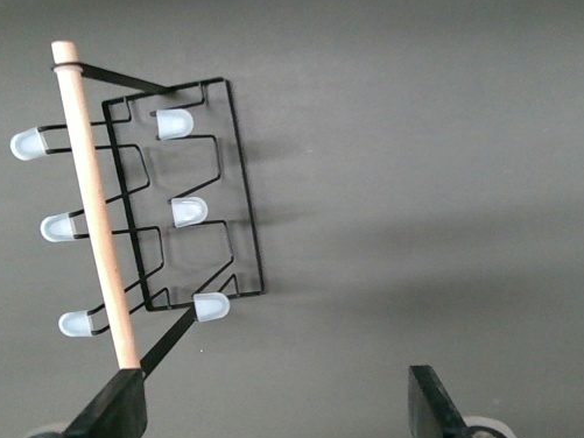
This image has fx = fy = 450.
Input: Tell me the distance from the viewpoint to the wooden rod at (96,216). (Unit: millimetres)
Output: 308
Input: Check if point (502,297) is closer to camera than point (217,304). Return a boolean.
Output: False
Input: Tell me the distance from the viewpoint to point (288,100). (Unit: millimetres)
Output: 455
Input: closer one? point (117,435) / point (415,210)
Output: point (117,435)
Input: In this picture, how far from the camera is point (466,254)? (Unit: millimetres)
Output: 458
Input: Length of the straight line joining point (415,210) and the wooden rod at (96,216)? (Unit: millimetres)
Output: 298
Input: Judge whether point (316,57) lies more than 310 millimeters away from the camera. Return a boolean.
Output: True
